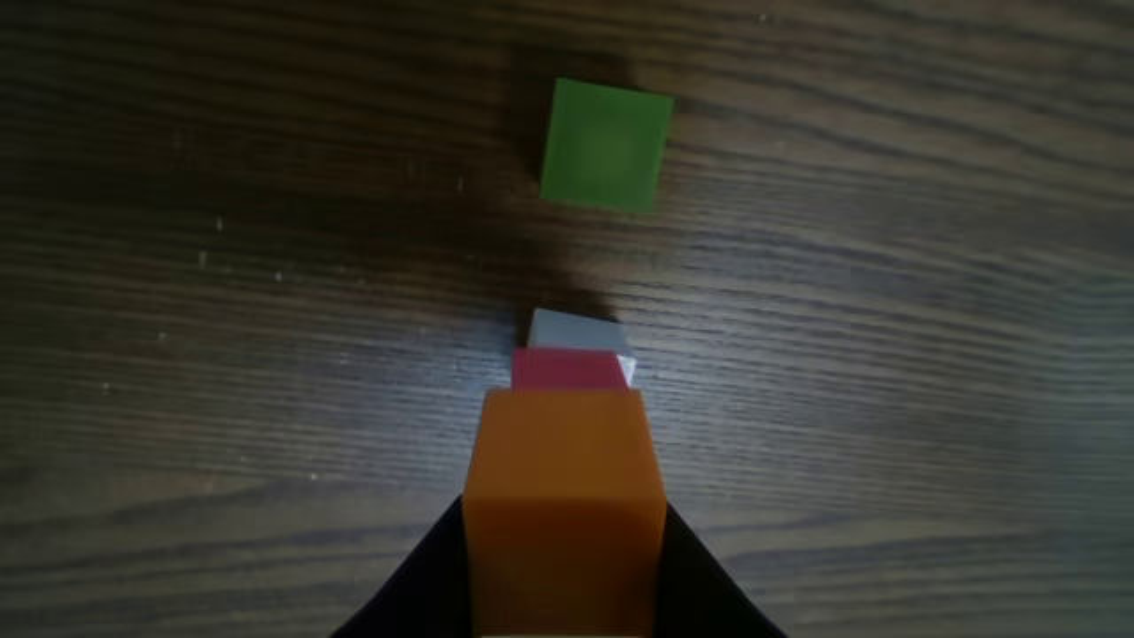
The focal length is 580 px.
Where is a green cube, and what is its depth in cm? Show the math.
Pixel: (605, 146)
Opposite edges: (595, 206), (615, 87)
Apparent span = √((615 − 595)² + (206 − 87)²) = 121 px
True span ≈ 2.6 cm
Distance from the camera = focal length × true span / apparent span = 580 × 2.6 / 121 = 12.5 cm
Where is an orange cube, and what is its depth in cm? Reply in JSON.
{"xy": [566, 451], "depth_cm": 8.1}
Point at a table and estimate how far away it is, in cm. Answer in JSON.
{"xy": [886, 355], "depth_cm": 17.8}
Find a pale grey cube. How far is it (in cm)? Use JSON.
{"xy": [576, 332], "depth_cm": 15.7}
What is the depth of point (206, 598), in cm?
19.2
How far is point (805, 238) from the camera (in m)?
0.16
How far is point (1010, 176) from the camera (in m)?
0.16
